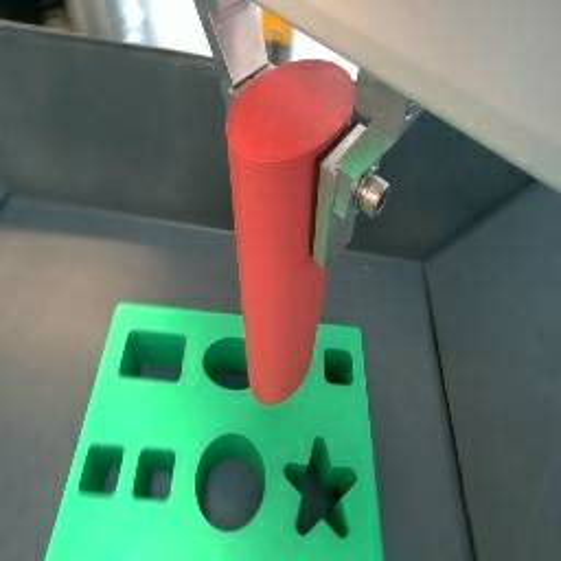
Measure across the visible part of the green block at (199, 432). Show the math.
Actual size ≈ 22.4 cm
Opposite edges: (82, 432), (369, 432)
Apparent size = 369 - 82 = 287 px
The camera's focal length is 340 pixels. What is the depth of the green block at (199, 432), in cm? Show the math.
Distance = focal length × actual size / apparent size = 340 × 22.4 / 287 = 26.5 cm
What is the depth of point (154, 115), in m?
0.363
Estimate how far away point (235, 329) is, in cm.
31.1
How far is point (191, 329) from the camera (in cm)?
30.6
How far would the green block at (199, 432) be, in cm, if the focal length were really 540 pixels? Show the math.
Distance = focal length × actual size / apparent size = 540 × 22.4 / 287 = 42.1 cm
